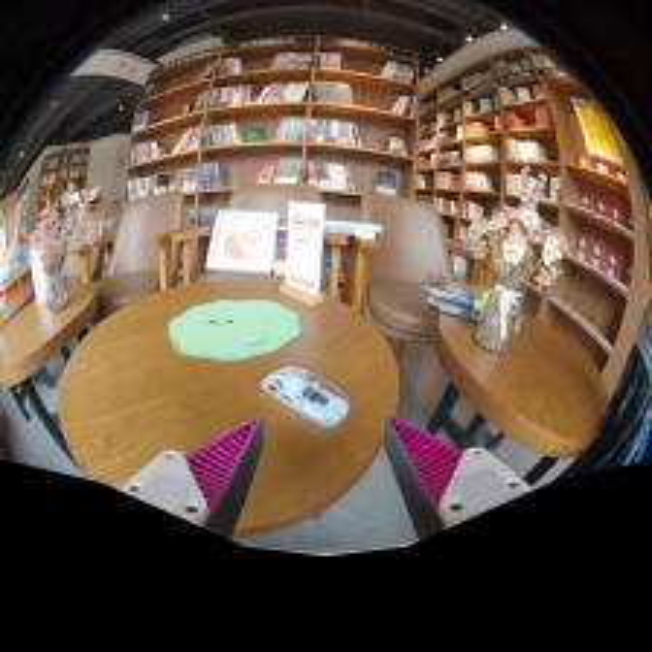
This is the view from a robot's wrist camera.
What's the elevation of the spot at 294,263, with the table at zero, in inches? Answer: 2.9 inches
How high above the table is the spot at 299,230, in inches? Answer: 6.0 inches
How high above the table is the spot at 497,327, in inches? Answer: 2.1 inches
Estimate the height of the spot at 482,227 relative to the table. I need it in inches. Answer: 9.1 inches
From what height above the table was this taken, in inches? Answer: 9.1 inches
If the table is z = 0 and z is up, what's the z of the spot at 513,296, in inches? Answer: 4.9 inches
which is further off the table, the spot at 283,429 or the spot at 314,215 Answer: the spot at 314,215
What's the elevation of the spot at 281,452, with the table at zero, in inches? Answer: 0.0 inches
